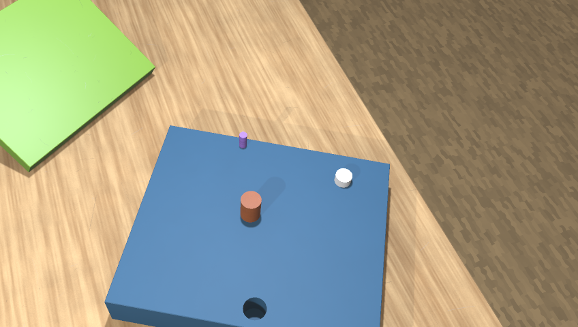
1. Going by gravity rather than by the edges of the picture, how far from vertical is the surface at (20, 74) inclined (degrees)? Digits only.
62
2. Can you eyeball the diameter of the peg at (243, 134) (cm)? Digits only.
0.7
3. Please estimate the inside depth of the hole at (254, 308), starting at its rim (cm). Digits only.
2.2
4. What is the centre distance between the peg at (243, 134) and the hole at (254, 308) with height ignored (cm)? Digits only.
15.7
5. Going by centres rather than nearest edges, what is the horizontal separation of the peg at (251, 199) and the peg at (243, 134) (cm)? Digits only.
7.3
